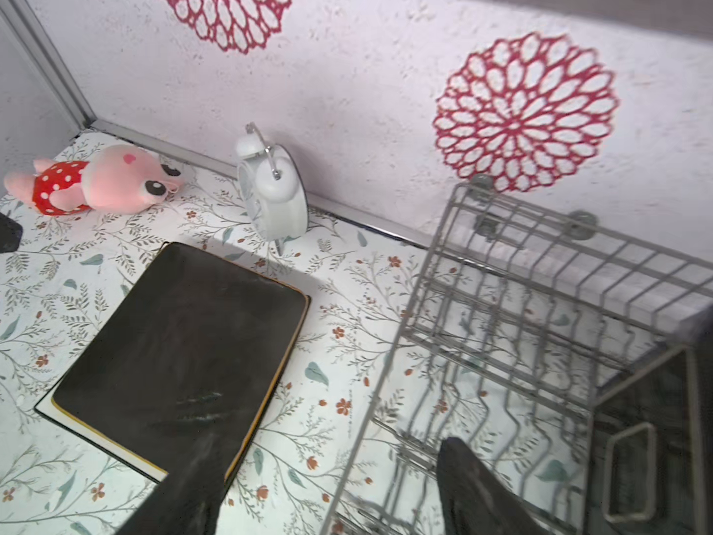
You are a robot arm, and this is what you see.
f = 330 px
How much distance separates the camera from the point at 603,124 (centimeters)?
34.3 cm
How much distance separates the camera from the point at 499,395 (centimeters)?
38.3 cm
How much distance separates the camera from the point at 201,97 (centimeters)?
49.3 cm
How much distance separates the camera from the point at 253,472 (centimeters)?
32.9 cm
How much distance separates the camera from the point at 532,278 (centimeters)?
46.3 cm
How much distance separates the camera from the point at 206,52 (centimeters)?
43.2 cm
